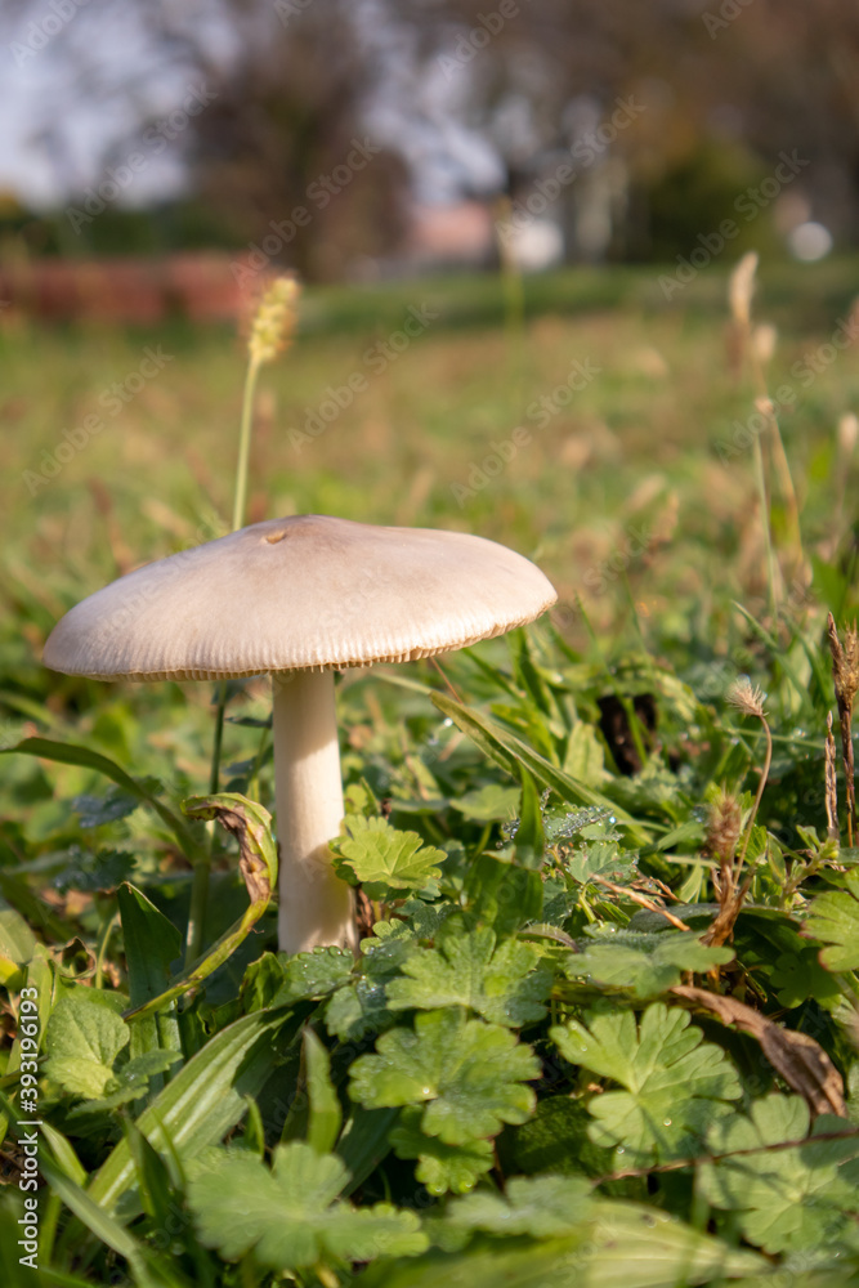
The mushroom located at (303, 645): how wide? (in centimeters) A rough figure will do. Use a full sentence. The physical width of the mushroom located at (303, 645) comes out to 8 centimeters.
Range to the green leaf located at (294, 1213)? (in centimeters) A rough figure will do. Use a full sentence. The distance from the camera to the green leaf located at (294, 1213) is 21 centimeters.
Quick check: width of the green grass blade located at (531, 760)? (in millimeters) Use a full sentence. The real width of the green grass blade located at (531, 760) is roughly 6 millimeters.
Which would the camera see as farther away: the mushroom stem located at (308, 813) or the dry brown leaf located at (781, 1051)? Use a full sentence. Of the mushroom stem located at (308, 813) and the dry brown leaf located at (781, 1051), the one sitting further away is the mushroom stem.
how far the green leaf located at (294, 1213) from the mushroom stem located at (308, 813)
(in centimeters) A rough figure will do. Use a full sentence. The vector from the green leaf located at (294, 1213) to the mushroom stem located at (308, 813) has a length of 9 centimeters.
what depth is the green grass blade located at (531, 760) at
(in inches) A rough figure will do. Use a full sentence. The camera sees the green grass blade located at (531, 760) at a depth of 11 inches.
